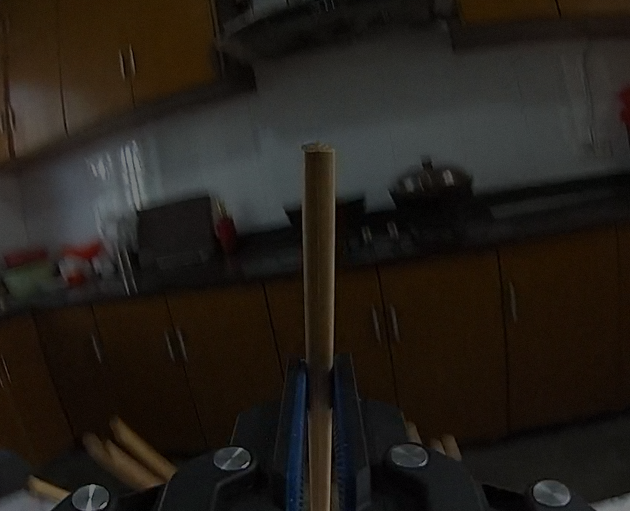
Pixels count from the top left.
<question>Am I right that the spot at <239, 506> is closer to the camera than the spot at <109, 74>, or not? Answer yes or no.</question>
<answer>yes</answer>
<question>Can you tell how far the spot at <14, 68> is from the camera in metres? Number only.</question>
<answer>1.79</answer>
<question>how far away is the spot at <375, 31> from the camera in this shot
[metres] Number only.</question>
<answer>1.70</answer>
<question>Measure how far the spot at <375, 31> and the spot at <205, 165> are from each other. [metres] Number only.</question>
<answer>0.96</answer>
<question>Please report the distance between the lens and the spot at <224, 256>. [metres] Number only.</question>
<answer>1.87</answer>
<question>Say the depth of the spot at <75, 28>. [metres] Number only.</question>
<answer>1.68</answer>
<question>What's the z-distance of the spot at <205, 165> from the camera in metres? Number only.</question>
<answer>2.04</answer>
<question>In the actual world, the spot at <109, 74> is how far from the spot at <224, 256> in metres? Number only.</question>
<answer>0.93</answer>
